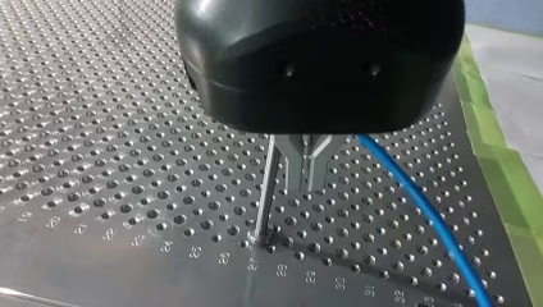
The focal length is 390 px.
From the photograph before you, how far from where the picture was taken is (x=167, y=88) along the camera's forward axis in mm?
416

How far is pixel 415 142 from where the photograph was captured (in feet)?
1.312

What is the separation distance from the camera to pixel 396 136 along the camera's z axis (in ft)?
1.325

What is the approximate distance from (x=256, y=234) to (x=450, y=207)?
0.172 m

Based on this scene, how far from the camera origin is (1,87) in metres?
0.376

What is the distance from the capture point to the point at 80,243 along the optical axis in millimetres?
257

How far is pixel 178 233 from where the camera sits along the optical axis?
0.274m

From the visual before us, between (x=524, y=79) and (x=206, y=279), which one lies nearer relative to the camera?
(x=206, y=279)

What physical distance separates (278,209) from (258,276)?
6.6cm

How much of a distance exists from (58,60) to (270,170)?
0.329 metres

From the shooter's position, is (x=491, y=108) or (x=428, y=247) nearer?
(x=428, y=247)

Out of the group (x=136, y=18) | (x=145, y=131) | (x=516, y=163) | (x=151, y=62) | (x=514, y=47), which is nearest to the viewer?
(x=145, y=131)

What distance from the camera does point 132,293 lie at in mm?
236

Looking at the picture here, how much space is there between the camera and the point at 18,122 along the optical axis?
0.345 metres

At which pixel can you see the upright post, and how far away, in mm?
(265, 192), 249 mm

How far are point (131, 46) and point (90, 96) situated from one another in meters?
0.119

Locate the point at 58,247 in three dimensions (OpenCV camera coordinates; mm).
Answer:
(-141, 53, 253)

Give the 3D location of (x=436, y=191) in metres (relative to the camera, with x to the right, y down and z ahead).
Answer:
(0.142, 0.023, 0.345)
